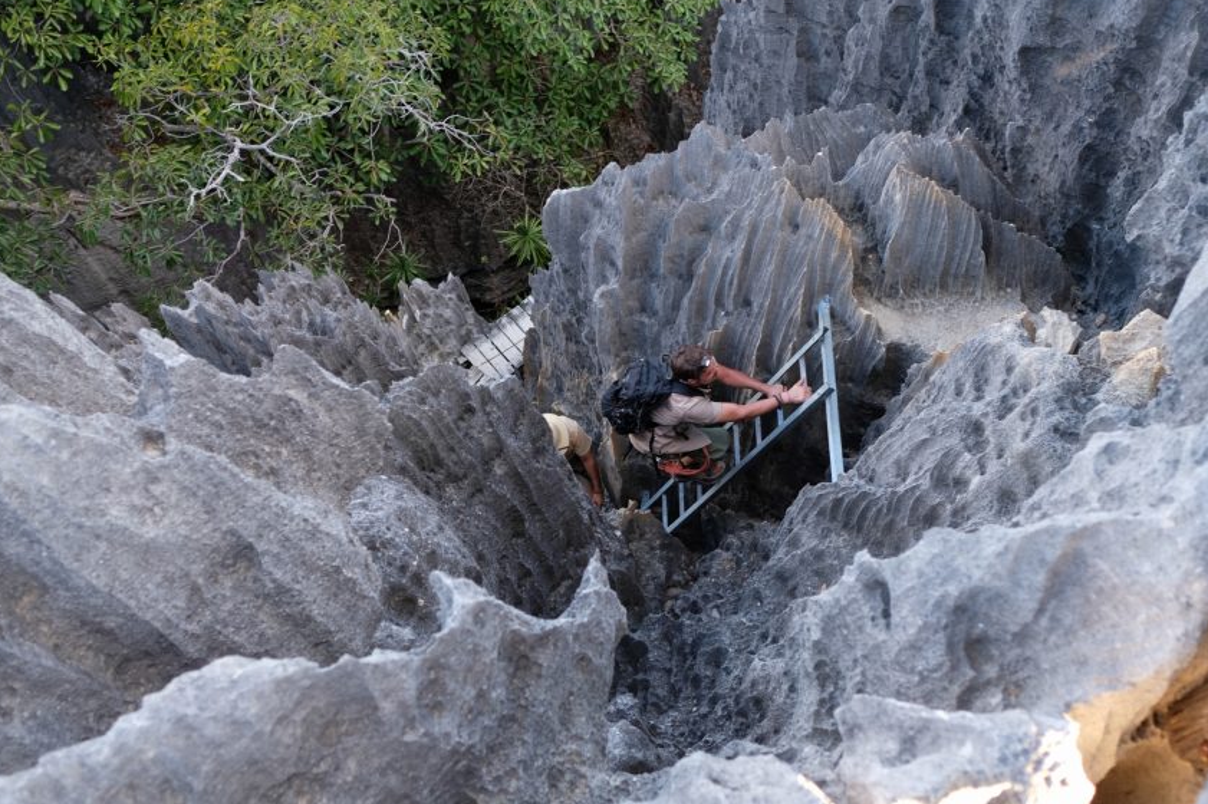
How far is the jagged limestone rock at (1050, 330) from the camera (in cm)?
473.8
